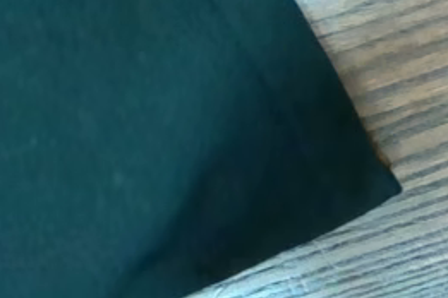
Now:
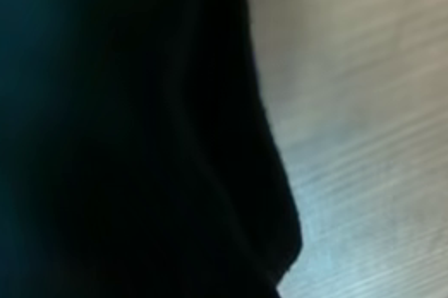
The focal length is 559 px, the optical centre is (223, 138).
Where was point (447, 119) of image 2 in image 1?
out of view
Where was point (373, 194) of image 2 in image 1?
out of view
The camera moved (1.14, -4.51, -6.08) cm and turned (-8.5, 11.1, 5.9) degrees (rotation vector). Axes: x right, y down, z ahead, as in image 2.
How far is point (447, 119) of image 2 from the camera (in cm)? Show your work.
In image 1: out of view, so can't triangulate
Depth by eye ≈ 21.4 cm
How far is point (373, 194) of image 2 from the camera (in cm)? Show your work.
In image 1: out of view, so can't triangulate
Depth by eye ≈ 22.4 cm
